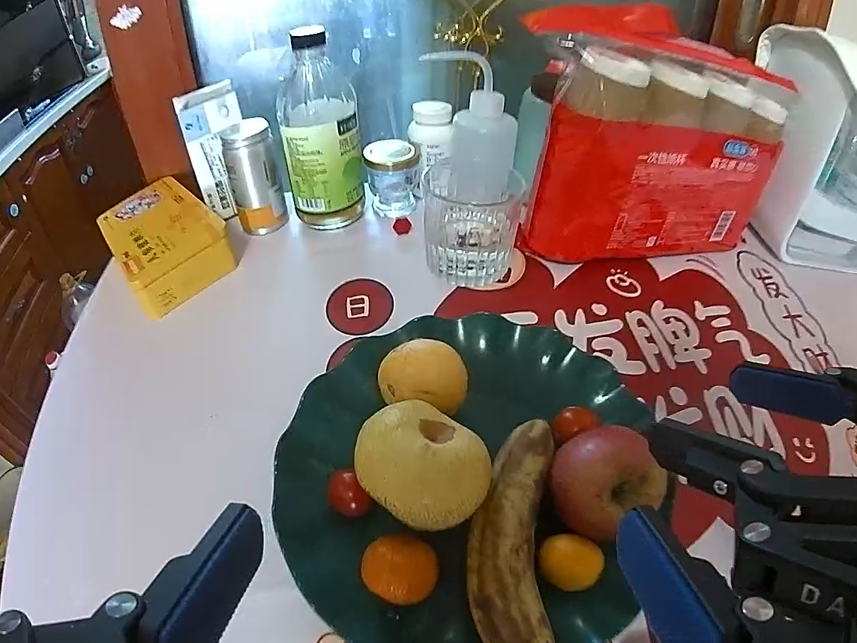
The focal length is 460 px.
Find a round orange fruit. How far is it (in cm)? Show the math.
Pixel: (423, 376)
Edge pixels: (380, 365), (467, 382)
Size in pixels = sqrt((467 - 380)**2 + (382 - 365)**2) = 89 px
Actual size ~ 5.4 cm
Distance from the camera = focal length * actual size / size in pixels = 460 * 5.4 / 89 = 27.9 cm
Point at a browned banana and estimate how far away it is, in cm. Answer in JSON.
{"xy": [509, 551], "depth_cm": 21.9}
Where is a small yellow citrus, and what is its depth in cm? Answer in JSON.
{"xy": [570, 562], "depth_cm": 22.5}
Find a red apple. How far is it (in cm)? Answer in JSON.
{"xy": [606, 483], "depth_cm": 22.2}
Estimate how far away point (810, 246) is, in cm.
42.1
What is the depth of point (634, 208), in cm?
35.6
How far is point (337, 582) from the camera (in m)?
0.228
